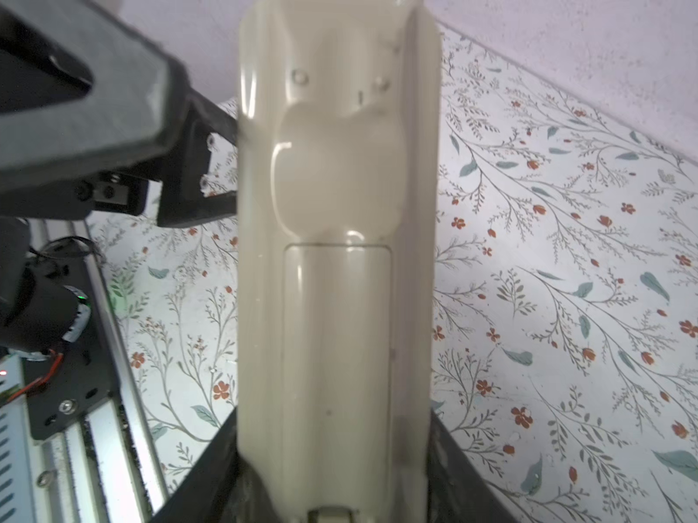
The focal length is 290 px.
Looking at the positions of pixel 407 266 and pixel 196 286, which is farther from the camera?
pixel 196 286

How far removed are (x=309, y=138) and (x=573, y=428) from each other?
0.329 meters

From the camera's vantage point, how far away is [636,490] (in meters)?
0.249

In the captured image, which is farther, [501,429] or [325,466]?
[501,429]

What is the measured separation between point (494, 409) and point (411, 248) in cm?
26.7

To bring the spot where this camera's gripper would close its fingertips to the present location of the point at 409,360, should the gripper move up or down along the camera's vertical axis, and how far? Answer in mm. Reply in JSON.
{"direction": "up", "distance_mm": 26}

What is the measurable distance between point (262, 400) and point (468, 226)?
346 mm

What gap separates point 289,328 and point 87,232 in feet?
1.412

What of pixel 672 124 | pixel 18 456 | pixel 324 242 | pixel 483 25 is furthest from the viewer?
pixel 483 25

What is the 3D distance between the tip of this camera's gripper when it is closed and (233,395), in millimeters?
213

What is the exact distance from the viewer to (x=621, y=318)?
12.42 inches

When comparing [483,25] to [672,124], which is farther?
[483,25]

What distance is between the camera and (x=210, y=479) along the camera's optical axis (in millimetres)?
64

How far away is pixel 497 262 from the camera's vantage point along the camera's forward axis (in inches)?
13.46

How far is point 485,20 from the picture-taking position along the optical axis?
575 millimetres

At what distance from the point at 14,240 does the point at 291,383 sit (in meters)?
0.279

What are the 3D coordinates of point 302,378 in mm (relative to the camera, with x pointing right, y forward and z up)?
(-10, 64, -24)

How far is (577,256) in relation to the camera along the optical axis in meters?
0.349

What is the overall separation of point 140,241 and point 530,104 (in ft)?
1.968

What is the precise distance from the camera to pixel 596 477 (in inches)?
9.91

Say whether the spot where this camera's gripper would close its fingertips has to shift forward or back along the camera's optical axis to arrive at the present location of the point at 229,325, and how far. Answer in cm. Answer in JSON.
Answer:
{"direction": "forward", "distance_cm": 20.5}

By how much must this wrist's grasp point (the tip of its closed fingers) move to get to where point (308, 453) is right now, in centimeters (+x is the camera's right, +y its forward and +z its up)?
(-0.3, -3.0, 0.8)

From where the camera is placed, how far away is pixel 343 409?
0.065 metres

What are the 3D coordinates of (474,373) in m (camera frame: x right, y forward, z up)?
(0.117, 0.286, -0.099)

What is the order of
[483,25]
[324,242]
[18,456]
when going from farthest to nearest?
1. [483,25]
2. [18,456]
3. [324,242]

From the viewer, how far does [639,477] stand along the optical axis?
0.830 ft

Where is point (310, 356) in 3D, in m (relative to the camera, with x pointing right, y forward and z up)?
(-0.009, 0.064, -0.019)
